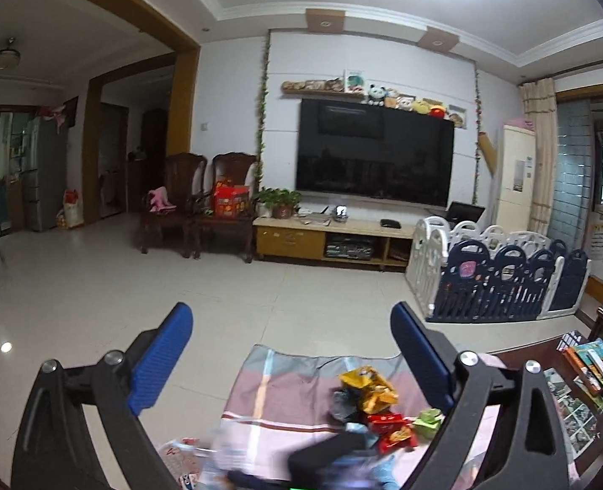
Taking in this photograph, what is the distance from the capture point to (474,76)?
204.0 cm

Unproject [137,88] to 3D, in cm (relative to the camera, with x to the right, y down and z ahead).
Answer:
(-290.0, -276.6, 330.0)

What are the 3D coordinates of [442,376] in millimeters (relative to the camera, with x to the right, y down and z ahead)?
(48, 45, 70)

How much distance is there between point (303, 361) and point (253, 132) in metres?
2.52

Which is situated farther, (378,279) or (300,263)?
(300,263)

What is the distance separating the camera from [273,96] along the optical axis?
7.797 feet

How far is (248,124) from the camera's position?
2527 millimetres

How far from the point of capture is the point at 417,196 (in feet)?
8.23

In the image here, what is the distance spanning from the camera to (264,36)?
86.89 inches

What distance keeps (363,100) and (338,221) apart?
1.28 metres

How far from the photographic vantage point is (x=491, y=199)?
7.730 feet

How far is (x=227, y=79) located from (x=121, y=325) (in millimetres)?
2645

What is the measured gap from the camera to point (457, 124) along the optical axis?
2.25 meters

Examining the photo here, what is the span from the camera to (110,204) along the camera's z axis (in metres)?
3.89

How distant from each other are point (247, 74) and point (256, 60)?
0.651ft

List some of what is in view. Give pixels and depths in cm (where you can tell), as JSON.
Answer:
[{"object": "white trash basket", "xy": [174, 451]}, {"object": "TV stand", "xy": [326, 241], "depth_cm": 234.3}, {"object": "book-covered table", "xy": [596, 367]}, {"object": "checked tablecloth", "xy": [284, 388], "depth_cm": 47.9}]

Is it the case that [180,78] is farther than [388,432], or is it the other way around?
[180,78]

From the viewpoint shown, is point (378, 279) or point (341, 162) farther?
point (341, 162)
